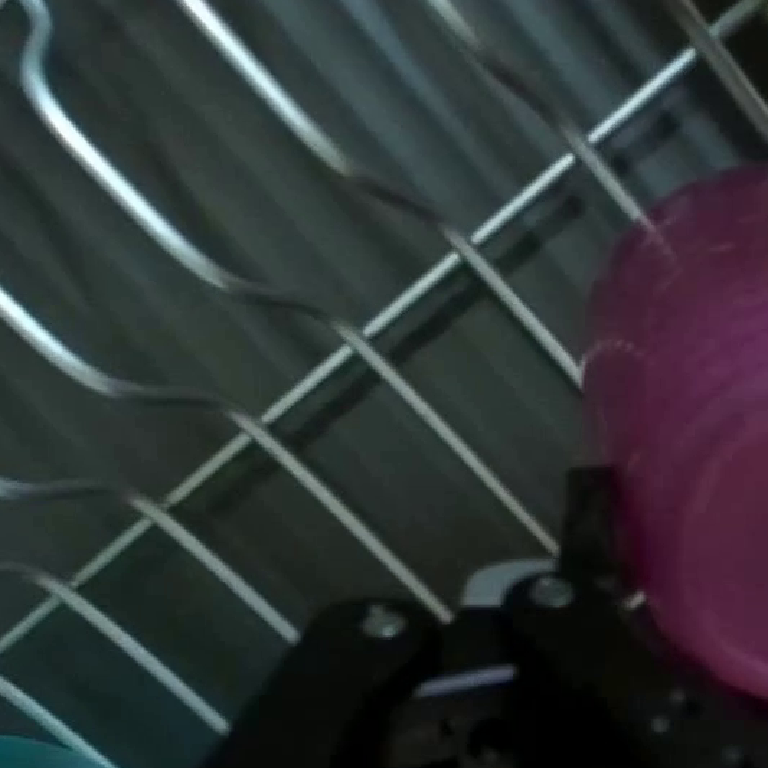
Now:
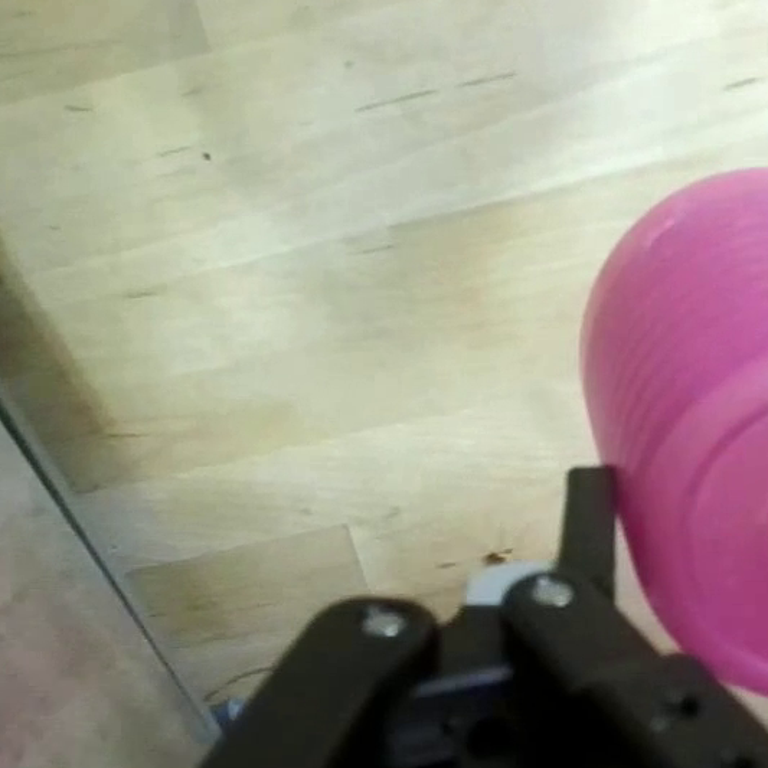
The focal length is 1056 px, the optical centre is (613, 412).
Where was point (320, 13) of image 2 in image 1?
out of view
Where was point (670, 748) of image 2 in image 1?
on the gripper
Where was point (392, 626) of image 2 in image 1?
on the gripper
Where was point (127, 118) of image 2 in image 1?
out of view
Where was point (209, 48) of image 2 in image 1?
out of view
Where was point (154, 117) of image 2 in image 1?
out of view
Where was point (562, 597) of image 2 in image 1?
on the gripper
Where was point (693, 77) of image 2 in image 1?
out of view
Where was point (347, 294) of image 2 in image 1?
out of view
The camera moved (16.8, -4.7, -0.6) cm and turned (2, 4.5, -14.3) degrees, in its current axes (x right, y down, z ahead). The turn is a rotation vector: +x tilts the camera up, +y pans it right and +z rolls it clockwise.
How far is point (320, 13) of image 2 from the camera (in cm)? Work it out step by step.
Same point in image 1: out of view, so can't triangulate
Estimated depth ~ 23.6 cm
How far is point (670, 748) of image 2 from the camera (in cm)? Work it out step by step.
Same point in image 1: it moves with the camera, so can't triangulate
Estimated depth ~ 8.9 cm
